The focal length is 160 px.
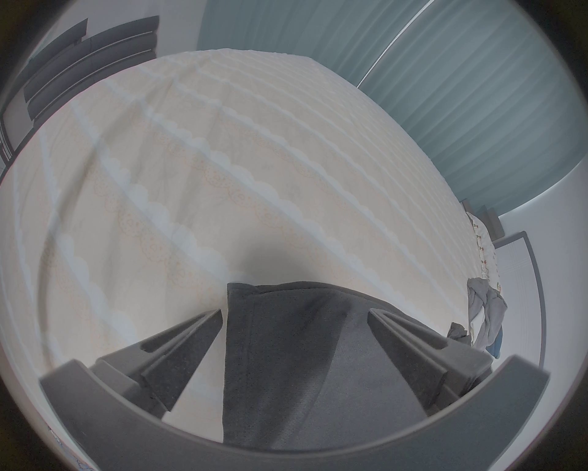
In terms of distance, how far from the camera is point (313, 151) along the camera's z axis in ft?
0.65

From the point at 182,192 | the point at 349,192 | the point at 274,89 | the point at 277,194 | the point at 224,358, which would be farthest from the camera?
the point at 274,89

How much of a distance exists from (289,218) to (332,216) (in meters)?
0.05

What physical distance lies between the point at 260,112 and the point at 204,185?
14.9 cm

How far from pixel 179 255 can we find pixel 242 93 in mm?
259

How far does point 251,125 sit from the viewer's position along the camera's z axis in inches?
6.71

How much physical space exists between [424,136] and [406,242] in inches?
48.36

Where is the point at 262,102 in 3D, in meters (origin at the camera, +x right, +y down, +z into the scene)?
(-0.048, -0.208, 0.201)

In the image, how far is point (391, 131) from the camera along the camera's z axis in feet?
1.54

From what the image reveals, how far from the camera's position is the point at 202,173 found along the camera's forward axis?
0.12 meters

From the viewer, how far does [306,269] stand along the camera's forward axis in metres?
0.13

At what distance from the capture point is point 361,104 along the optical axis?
0.46 m

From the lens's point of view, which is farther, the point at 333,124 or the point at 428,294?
the point at 333,124

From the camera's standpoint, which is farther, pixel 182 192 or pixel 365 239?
pixel 365 239

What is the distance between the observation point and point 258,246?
122mm

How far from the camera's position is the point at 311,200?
0.16m

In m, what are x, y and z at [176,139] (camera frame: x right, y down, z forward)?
(-0.118, -0.097, 0.123)

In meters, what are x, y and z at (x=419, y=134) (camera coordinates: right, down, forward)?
(0.920, -0.734, 0.835)

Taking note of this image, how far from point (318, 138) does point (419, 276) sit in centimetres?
26.3

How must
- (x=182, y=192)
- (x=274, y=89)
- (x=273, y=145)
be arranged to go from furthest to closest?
(x=274, y=89), (x=273, y=145), (x=182, y=192)

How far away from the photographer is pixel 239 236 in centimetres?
11.9

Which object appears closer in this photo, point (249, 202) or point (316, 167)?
point (249, 202)
